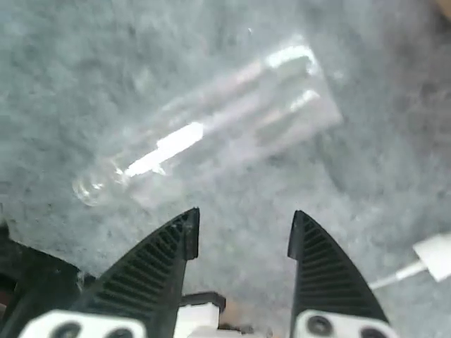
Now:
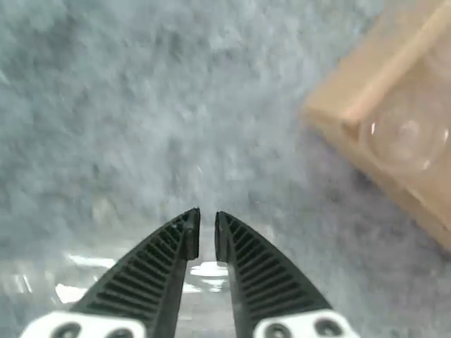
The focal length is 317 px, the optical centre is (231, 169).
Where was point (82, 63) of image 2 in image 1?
out of view
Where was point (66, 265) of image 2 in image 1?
[113, 140]
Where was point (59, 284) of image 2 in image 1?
[110, 159]
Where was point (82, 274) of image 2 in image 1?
[130, 148]
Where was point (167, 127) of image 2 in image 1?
out of view
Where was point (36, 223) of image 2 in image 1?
[75, 99]
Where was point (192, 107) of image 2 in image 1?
out of view
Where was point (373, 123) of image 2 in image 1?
out of view
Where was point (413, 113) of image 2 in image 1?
out of view
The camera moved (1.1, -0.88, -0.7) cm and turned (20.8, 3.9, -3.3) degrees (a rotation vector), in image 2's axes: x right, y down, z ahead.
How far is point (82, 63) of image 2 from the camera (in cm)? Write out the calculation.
In image 1: out of view, so can't triangulate
Depth ≈ 13.4 cm
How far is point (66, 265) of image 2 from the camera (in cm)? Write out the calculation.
In image 1: (113, 140)
Lens distortion: small
Without the rotation = (113, 140) rotated by (-20.8, -3.9, 3.3) degrees = (82, 250)
Parallax in x = 82 - 66 = 16 px
Pixels from centre = 82 - 231 = -149 px
Depth = (focal length * move right - pixels from centre * move ahead) / parallax = (317 * 1.1 - (-149) * (-0.7)) / 16 = (348.7 - 104.3) / 16 = 244.4 / 16 = 15.3 cm
